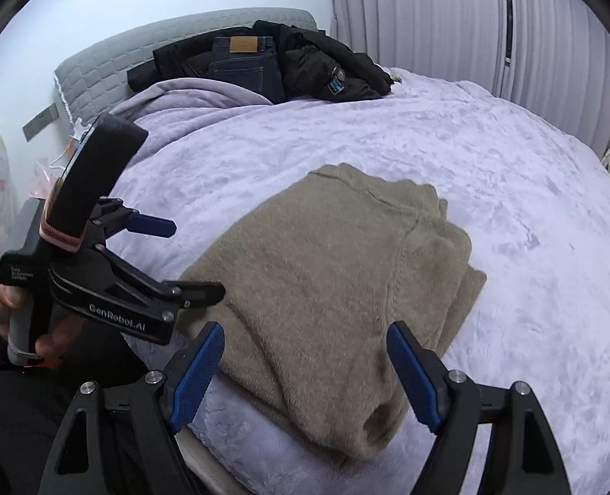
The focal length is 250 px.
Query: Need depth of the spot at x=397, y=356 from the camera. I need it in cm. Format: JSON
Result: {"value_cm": 9.7}
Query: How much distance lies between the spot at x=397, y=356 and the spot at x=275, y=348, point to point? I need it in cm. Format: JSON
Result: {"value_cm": 7.8}
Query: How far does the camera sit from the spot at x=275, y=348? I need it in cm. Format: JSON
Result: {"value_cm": 14.6}
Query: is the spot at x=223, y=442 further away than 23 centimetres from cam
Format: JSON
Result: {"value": false}
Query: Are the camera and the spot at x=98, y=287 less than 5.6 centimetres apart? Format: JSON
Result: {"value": false}
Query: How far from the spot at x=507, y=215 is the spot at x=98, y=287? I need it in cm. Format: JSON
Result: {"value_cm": 44.9}
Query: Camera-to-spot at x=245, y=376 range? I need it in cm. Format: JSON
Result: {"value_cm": 14.4}
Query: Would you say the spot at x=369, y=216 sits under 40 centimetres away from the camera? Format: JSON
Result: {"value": true}
